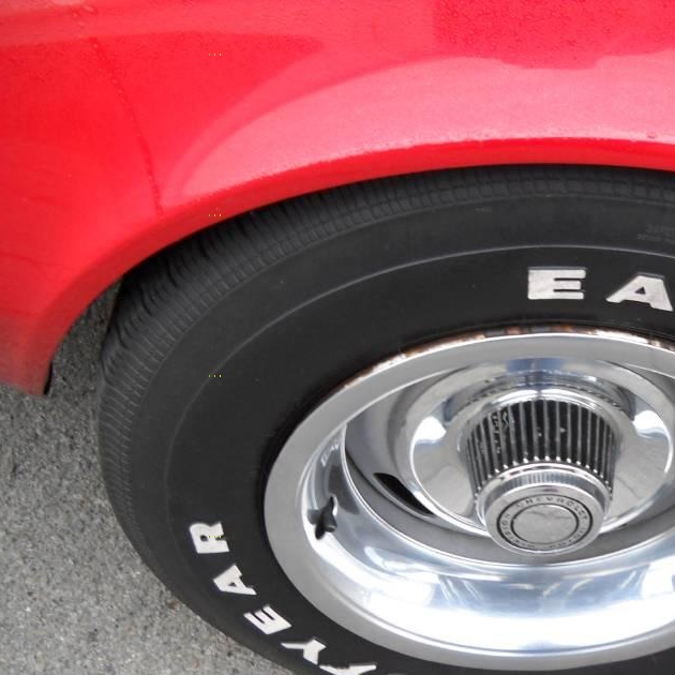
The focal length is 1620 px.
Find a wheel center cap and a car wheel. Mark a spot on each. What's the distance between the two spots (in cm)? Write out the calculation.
Wheel center cap: pixel (542, 473), depth ≈ 126.6 cm
Car wheel: pixel (535, 430), depth ≈ 126.1 cm
Gap across the image ≈ 3.4 cm
Depth gap = 126.6 - 126.1 = 0.5 cm
Distance = √(gap across the image² + depth gap²) = √(3.4² + 0.5²) = 3.4 cm
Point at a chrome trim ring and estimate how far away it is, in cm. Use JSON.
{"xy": [581, 591], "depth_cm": 142.3}
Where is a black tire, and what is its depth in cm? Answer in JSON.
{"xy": [468, 272], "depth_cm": 108.8}
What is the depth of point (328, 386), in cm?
115.8
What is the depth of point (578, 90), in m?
1.01
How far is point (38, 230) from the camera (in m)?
1.09
